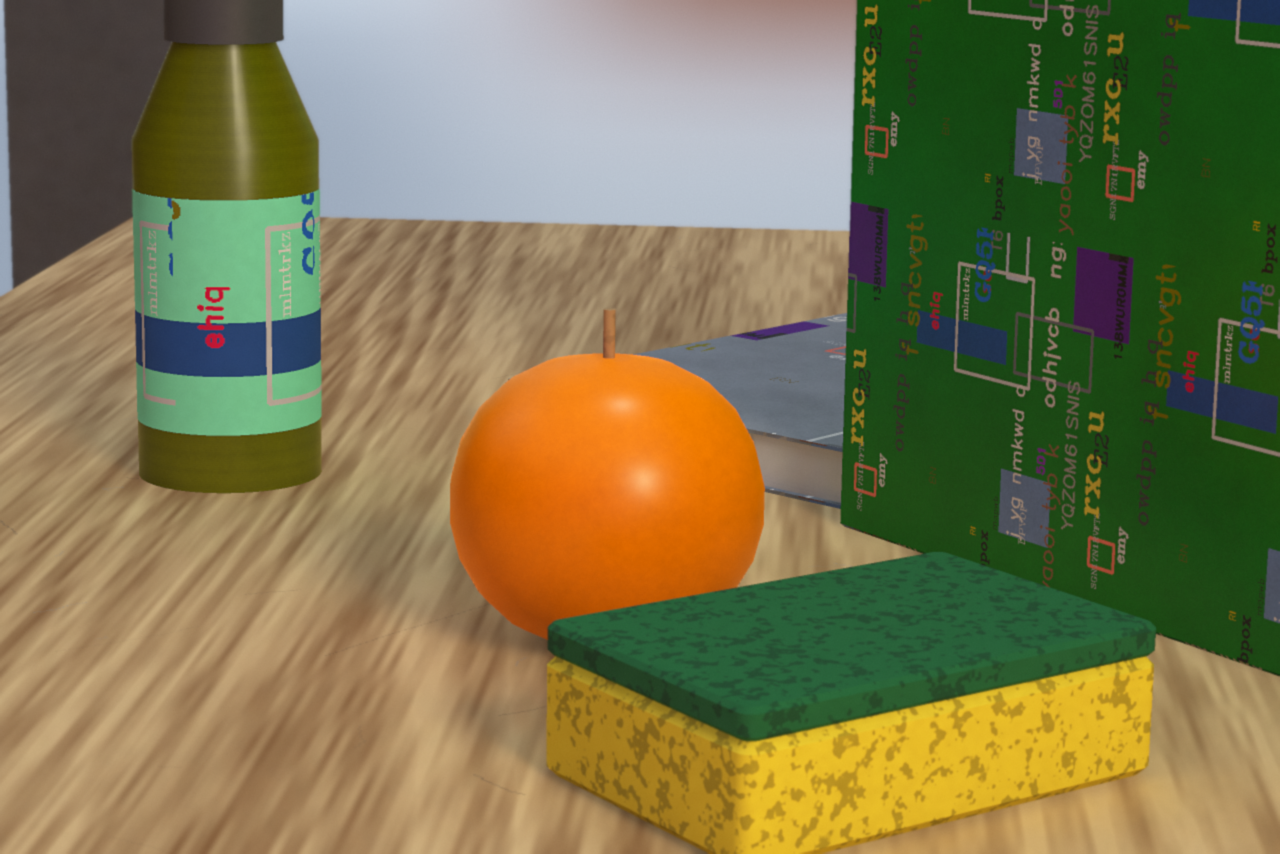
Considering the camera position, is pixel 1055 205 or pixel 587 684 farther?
pixel 1055 205

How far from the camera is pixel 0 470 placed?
75.3cm

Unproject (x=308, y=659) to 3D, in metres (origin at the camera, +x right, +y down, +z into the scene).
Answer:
(-0.068, 0.048, 0.596)

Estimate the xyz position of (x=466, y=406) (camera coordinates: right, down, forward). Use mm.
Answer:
(-50, -6, 839)

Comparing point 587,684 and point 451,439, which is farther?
point 451,439

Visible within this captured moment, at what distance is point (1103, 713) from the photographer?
0.523 m

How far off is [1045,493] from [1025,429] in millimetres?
15

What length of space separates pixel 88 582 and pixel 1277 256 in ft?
0.885

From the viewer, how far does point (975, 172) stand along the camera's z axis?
0.654 meters

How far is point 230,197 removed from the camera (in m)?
0.717

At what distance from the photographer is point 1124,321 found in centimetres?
62.0

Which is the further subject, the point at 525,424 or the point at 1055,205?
the point at 1055,205

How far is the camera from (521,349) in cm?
92.4

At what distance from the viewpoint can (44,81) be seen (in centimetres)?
354.2

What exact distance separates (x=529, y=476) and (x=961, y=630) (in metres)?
0.101

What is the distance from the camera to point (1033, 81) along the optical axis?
0.635 m

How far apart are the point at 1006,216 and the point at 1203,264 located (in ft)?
0.200

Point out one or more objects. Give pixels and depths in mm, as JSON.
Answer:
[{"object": "bottle", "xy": [226, 258], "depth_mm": 720}]
